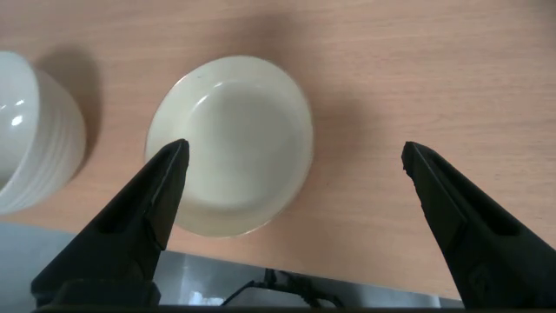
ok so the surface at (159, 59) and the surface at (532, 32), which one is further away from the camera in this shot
surface at (159, 59)
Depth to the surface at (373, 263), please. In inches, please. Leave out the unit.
7.9
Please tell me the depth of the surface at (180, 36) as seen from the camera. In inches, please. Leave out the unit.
12.6
